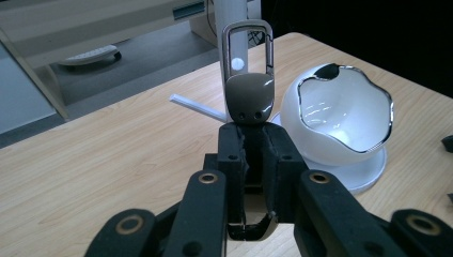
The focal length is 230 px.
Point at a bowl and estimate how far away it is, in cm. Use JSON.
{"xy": [342, 115], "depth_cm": 33.6}
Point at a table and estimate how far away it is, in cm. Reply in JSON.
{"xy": [107, 161], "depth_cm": 35.1}
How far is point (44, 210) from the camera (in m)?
0.300
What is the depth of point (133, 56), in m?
1.845
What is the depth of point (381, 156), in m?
0.312
